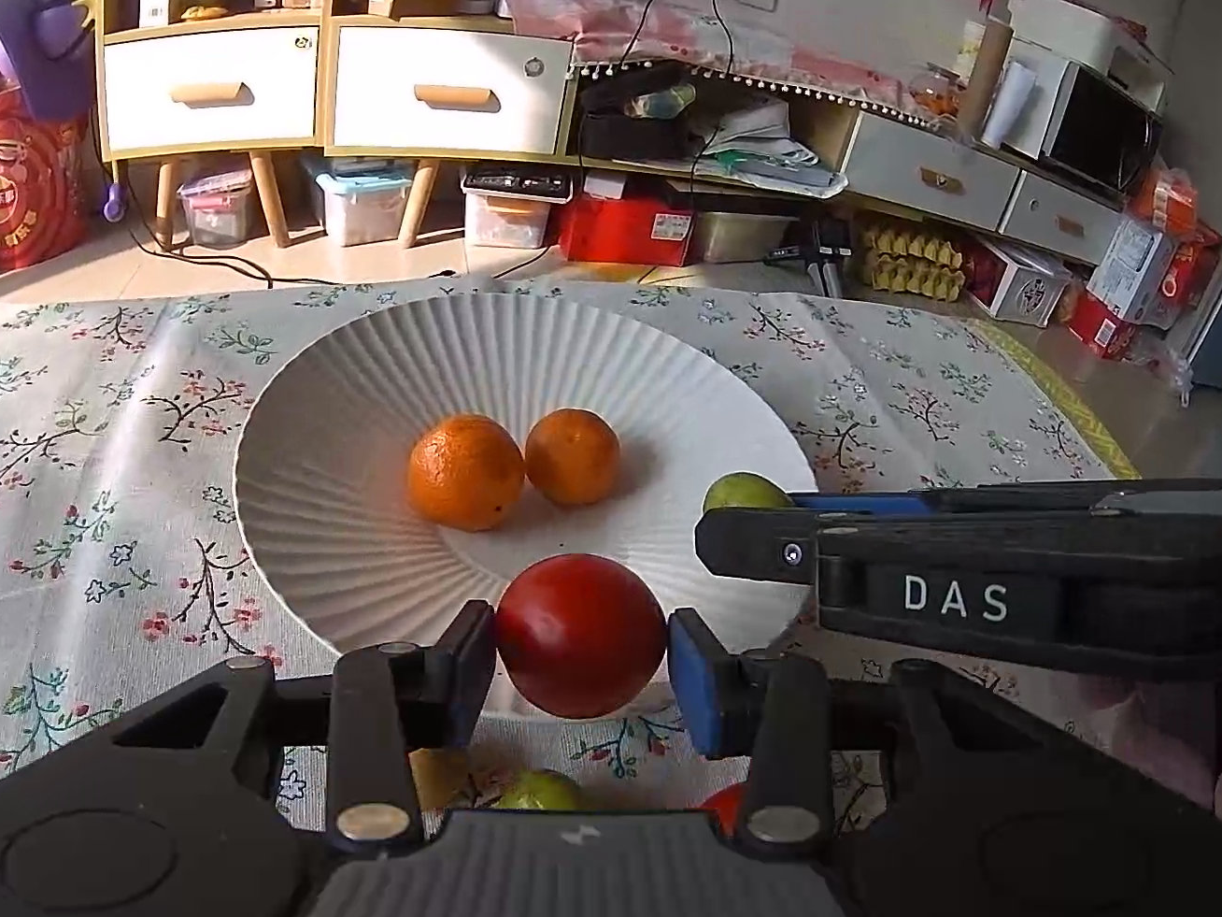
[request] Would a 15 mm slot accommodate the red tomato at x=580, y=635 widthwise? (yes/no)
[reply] No
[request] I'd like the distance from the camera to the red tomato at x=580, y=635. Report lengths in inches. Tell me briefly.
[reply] The distance from the camera to the red tomato at x=580, y=635 is 5.3 in.
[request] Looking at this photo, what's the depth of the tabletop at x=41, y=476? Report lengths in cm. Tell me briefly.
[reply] The tabletop at x=41, y=476 sits 22.8 cm from the camera.
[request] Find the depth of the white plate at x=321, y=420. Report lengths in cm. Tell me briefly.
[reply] The white plate at x=321, y=420 appears at a camera distance of 24.3 cm.
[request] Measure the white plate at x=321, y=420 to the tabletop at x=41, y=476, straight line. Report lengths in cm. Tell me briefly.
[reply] As the crow flies, the white plate at x=321, y=420 to the tabletop at x=41, y=476 is 13.4 cm.
